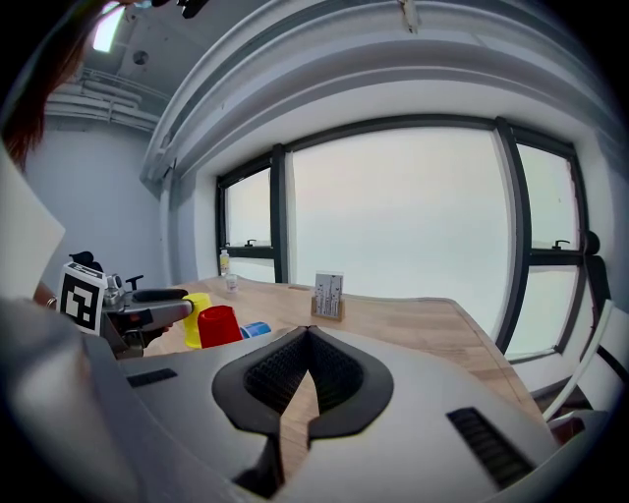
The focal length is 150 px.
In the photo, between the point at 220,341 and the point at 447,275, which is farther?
the point at 447,275

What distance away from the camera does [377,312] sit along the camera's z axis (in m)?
0.44

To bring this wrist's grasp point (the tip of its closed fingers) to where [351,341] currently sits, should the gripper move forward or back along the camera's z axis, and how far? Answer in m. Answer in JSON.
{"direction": "back", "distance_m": 0.024}

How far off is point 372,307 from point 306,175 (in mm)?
1005

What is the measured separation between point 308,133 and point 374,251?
0.97m

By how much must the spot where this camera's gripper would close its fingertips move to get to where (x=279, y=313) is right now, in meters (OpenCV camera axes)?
(-0.099, 0.150, 0.364)

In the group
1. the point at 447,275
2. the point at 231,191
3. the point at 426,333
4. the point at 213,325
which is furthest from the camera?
the point at 231,191

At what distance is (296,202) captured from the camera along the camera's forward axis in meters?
1.12

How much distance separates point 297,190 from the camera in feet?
3.64

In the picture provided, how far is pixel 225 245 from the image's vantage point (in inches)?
61.01

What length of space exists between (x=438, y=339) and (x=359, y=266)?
0.70 m

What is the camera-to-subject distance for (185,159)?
1278 mm

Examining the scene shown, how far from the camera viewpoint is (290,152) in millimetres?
1074

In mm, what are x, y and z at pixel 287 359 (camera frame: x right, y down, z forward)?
(-14, 64, 78)

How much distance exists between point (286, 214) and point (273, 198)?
0.16m

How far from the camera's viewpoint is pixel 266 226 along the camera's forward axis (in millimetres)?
1273

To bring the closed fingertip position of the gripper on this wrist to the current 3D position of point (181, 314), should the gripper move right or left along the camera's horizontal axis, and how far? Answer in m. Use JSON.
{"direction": "left", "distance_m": 0.176}

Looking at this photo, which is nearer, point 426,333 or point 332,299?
point 426,333

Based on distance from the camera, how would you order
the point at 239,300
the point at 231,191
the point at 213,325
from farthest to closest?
1. the point at 231,191
2. the point at 239,300
3. the point at 213,325

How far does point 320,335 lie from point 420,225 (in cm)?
94.7

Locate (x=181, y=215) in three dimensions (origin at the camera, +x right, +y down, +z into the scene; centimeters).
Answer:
(-163.2, -47.1, 149.1)

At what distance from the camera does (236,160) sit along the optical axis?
3.958ft

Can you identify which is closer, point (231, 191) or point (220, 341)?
point (220, 341)

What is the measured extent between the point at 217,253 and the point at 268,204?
2.842ft

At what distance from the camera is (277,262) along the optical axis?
44.69 inches

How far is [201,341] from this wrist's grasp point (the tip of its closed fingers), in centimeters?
14.2

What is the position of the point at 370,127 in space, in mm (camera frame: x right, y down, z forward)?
(385, -828, 769)
